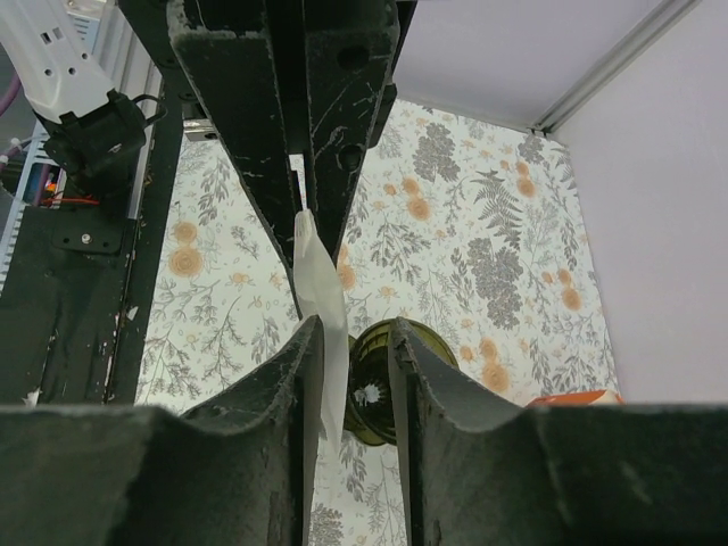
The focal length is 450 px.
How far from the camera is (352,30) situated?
0.098m

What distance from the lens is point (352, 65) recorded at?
0.107 m

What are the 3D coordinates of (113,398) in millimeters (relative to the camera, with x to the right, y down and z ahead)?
(-266, 132, 472)

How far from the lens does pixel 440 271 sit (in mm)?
676

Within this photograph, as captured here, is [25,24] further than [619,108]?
No

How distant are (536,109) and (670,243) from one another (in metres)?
0.388

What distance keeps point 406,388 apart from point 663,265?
0.738 metres

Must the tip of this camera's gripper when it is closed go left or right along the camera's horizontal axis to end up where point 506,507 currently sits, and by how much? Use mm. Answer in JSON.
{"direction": "right", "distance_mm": 16}

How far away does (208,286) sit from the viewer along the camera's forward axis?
0.549 metres

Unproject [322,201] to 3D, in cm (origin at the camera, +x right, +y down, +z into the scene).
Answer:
(-1.3, -2.3, 14.4)

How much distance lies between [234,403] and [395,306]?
55.2 cm

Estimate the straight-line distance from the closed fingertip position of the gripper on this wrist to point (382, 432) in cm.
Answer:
23.1

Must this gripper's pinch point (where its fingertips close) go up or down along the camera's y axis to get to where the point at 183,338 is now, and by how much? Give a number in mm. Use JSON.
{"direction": "down", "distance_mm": 57}

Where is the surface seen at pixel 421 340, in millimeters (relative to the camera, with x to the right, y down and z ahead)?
(16, 17, 117)

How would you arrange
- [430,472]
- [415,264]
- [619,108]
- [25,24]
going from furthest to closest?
[619,108], [415,264], [25,24], [430,472]

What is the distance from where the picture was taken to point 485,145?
0.810m

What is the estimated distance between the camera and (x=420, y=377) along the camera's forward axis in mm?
93

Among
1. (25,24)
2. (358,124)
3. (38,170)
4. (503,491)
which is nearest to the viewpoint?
(503,491)

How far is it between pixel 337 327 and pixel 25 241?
19.66 inches

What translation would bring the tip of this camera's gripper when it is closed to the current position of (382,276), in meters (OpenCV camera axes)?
(0.032, -0.014, 0.488)

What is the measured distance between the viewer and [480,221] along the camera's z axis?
73.9 centimetres

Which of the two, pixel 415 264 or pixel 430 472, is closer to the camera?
pixel 430 472

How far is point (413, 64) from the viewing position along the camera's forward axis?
0.787m

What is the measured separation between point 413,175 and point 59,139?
48.1 cm

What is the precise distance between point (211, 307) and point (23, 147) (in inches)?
11.61

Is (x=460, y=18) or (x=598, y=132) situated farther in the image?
(x=598, y=132)

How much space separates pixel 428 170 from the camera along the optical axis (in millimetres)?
741
